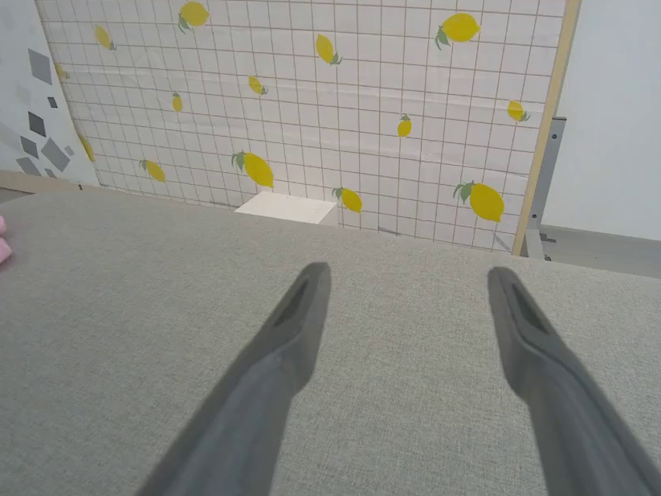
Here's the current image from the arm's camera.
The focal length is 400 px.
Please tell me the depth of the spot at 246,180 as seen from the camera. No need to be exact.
roughly 1092 mm

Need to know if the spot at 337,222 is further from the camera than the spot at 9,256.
yes

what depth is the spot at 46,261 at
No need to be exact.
roughly 433 mm

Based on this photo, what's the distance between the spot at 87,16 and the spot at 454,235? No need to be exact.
roughly 1030 mm

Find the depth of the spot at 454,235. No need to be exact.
roughly 919 mm

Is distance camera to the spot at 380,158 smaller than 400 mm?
no

